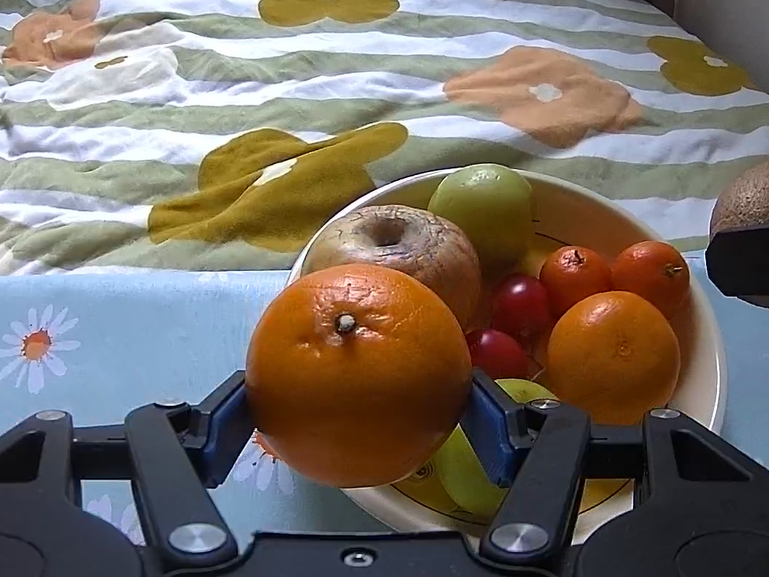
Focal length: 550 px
how far away is the green apple located at (486, 200) from the camera in this shot
Tell me briefly.
Answer:
Roughly 252 mm.
Which is farther away in this picture, the orange located at (357, 362) or the white fruit bowl? Tell me briefly.
Answer:
That would be the white fruit bowl.
40 mm of clearance, enough for the orange located at (357, 362)?
Answer:
no
